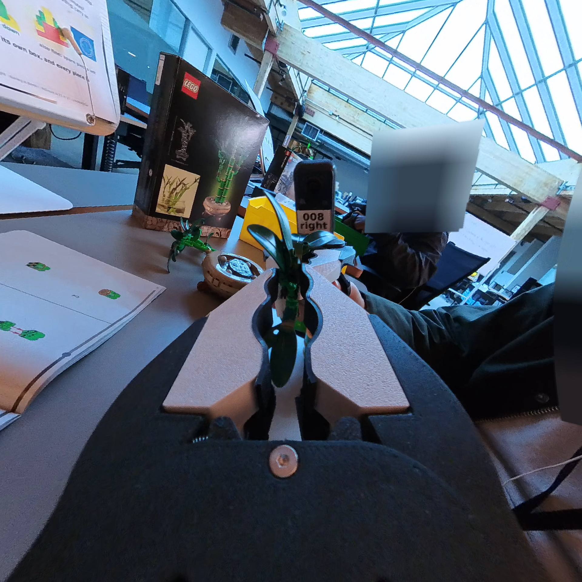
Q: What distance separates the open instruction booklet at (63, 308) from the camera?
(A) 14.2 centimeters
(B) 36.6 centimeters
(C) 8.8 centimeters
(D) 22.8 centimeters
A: (D) 22.8 centimeters
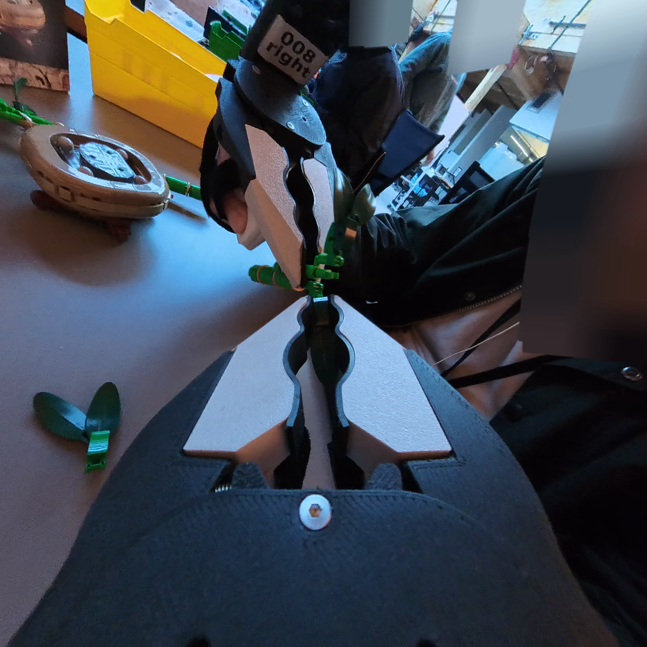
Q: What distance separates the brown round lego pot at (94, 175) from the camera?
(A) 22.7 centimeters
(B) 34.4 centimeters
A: (A) 22.7 centimeters
